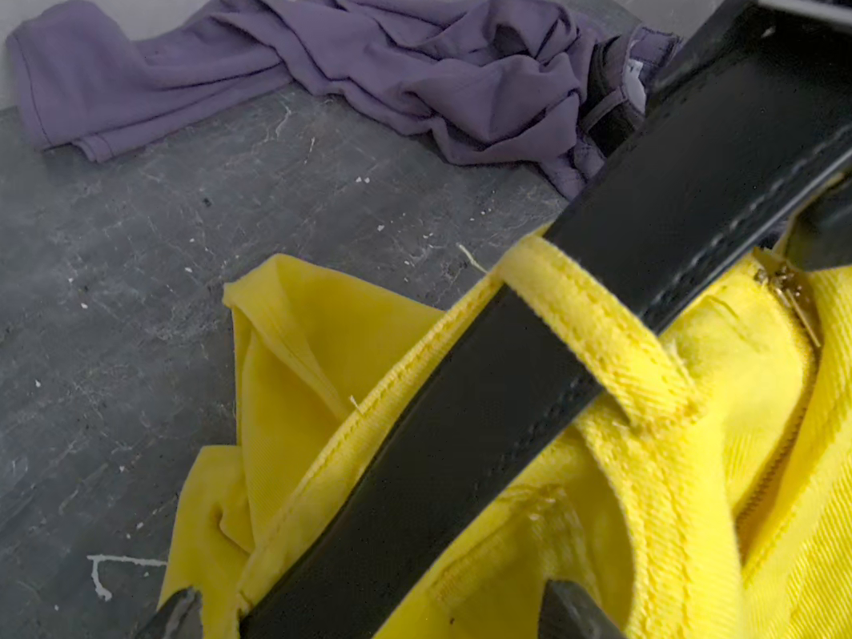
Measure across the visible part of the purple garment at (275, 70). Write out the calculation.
Actual size ≈ 47.5 cm
Opposite edges: (10, 51), (584, 94)
Size in pixels = √((584 - 10)² + (94 - 51)²) = 576 px
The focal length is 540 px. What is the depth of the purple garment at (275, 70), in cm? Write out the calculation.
Depth = focal length · actual size / size in pixels = 540 · 47.5 / 576 = 44.5 cm
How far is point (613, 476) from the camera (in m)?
0.099
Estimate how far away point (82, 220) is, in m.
0.405
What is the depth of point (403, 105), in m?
0.499
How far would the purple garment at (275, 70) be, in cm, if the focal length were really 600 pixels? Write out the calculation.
Depth = focal length · actual size / size in pixels = 600 · 47.5 / 576 = 49.5 cm
